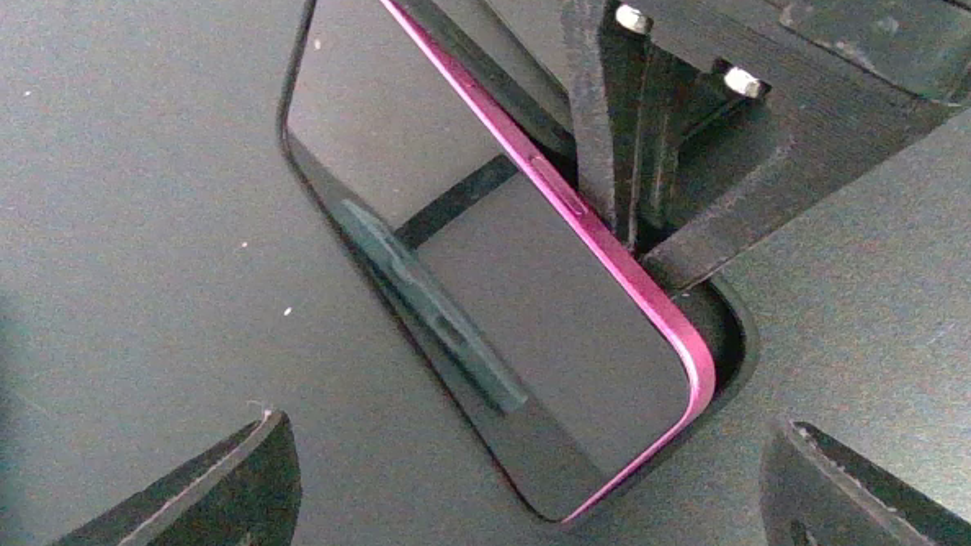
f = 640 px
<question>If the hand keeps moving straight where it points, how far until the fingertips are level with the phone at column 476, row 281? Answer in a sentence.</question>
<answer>Projected onto the approach axis, the distance from the fingertips to the phone at column 476, row 281 comes to 6.3 centimetres.</answer>
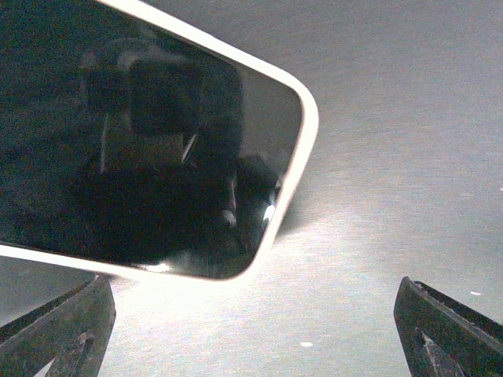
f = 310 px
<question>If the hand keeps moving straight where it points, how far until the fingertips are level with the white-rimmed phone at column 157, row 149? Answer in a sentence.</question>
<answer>Projected onto the approach axis, the distance from the fingertips to the white-rimmed phone at column 157, row 149 comes to 2.1 centimetres.</answer>
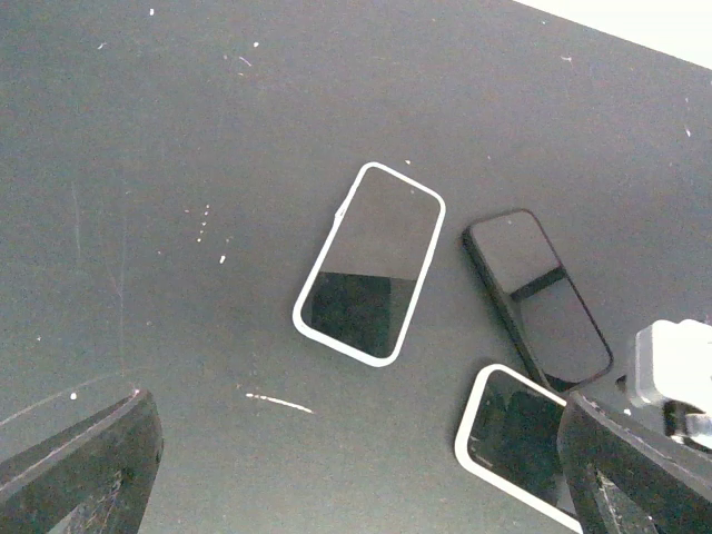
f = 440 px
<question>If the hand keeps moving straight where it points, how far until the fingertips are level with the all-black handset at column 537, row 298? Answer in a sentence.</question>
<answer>Projected onto the approach axis, the distance from the fingertips to the all-black handset at column 537, row 298 comes to 23.7 centimetres.</answer>
